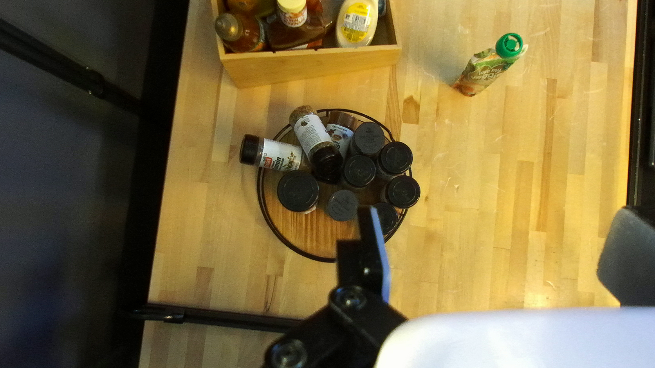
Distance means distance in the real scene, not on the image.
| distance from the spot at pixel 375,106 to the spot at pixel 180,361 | 526 millimeters |
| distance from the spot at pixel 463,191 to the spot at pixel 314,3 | 375 millimeters |
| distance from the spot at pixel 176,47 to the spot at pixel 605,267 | 982 millimeters |
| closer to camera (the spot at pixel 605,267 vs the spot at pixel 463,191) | the spot at pixel 605,267 |
